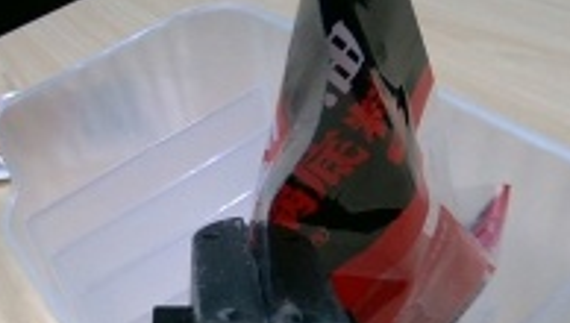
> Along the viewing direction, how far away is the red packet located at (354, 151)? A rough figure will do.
Approx. 10 cm
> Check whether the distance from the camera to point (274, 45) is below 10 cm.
No
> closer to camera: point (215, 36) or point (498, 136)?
Point (498, 136)
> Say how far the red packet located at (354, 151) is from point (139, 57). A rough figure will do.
Approx. 22 cm
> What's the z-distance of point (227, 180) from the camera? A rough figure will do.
Approx. 28 cm
